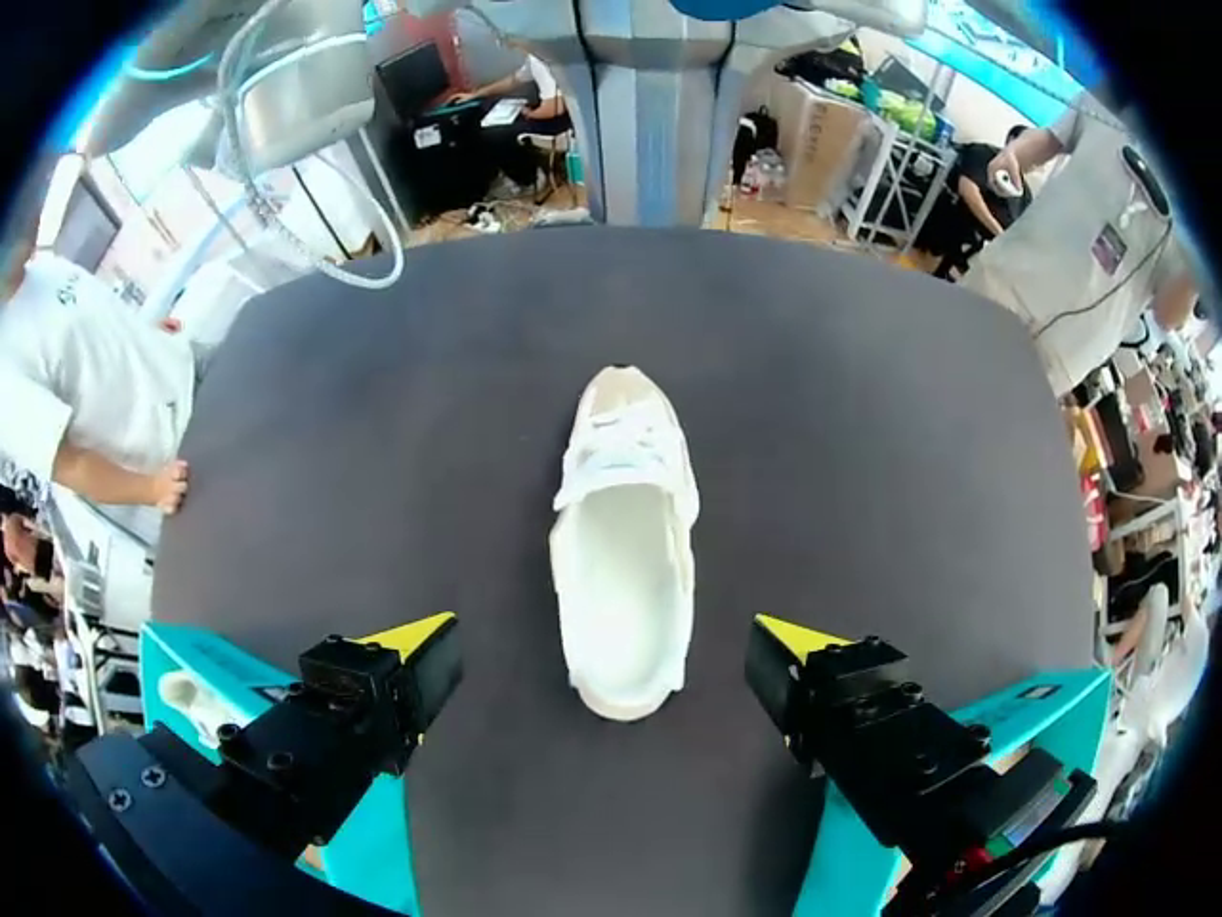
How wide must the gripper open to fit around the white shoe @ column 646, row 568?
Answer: Around 88 millimeters.
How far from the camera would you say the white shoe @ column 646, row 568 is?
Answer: Around 256 millimeters.
